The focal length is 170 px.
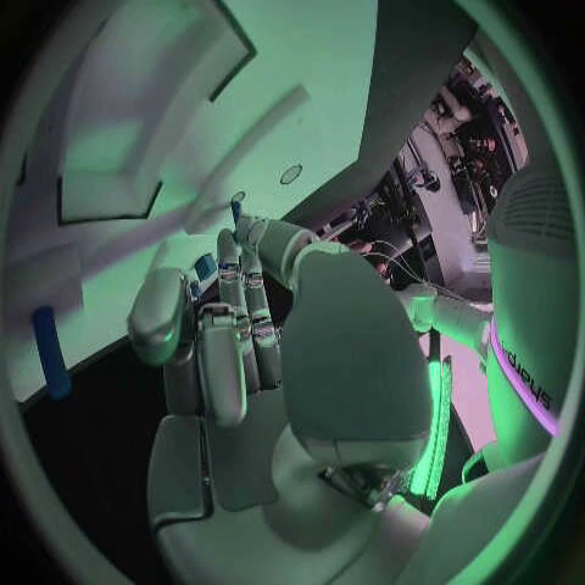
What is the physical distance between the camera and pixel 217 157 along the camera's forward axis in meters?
0.077

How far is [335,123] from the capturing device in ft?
0.340

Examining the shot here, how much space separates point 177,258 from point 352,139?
8.05 inches

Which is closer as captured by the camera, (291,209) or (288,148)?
(288,148)

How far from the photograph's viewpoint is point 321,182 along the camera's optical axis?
0.662ft

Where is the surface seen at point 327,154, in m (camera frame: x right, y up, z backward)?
(0.039, 0.111, -0.143)

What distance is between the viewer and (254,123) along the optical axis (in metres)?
0.070

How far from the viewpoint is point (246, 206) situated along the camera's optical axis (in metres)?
0.141

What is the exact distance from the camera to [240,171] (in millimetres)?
93

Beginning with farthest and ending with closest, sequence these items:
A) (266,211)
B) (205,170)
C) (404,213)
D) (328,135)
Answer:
(404,213) → (266,211) → (328,135) → (205,170)

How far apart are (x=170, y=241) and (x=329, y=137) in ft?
0.498

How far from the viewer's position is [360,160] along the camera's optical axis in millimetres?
209

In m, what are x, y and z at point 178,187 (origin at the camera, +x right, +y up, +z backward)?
(-0.064, 0.048, -0.075)

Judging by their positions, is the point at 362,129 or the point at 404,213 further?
the point at 404,213

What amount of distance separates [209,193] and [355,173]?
0.263m

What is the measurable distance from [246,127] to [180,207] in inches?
2.34

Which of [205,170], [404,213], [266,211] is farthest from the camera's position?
[404,213]

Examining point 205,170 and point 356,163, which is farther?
point 356,163

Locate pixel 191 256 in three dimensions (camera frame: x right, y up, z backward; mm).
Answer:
(-100, 29, -153)

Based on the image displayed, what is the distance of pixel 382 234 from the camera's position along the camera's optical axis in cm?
121.2

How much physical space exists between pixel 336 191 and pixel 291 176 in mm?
197

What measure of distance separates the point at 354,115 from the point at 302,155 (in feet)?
0.178

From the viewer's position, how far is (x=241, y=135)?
2.89 inches
